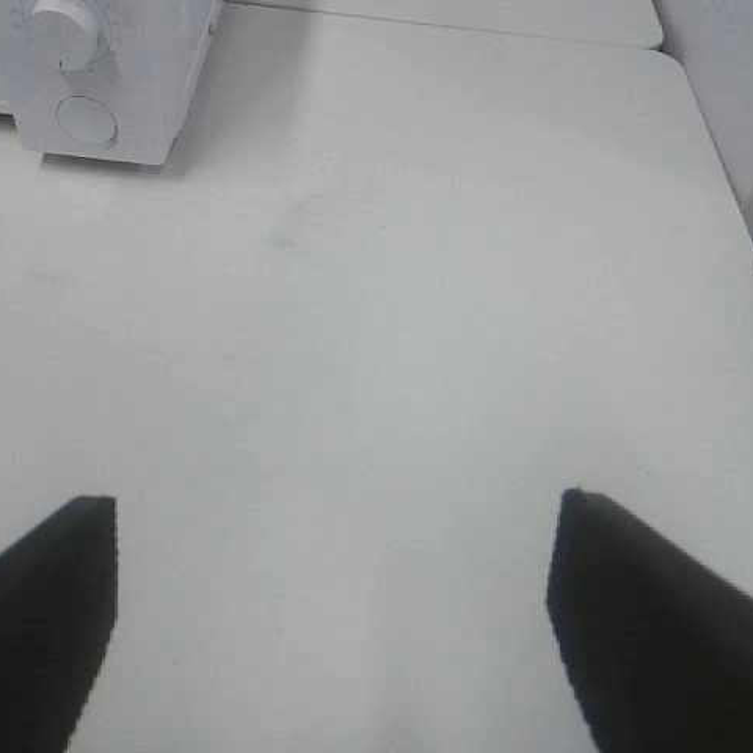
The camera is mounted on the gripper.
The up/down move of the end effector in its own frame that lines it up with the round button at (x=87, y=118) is 0.030 meters up.
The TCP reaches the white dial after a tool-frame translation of 0.137 meters to the left, 0.081 meters up and 0.354 meters forward.
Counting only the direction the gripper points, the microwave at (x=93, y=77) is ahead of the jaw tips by 0.388 meters.
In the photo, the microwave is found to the left of the gripper.
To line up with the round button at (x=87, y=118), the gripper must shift left.
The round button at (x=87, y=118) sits 0.483 meters from the camera.
